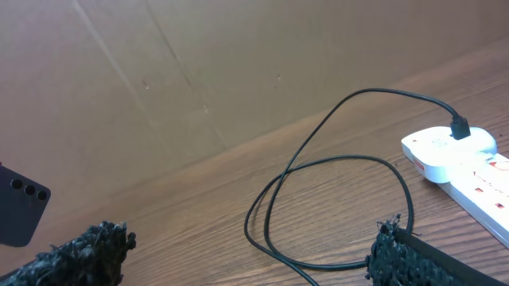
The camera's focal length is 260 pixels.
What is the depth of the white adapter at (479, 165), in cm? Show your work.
True size: about 6.5 cm
Opposite edges: (452, 197), (496, 146)
Apparent size = sqrt((496 - 452)^2 + (197 - 146)^2) = 67 px
Distance = focal length * true size / apparent size = 260 * 6.5 / 67 = 25.2 cm
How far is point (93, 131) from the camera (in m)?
0.67
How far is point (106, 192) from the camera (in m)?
0.75
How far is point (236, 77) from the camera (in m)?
0.59
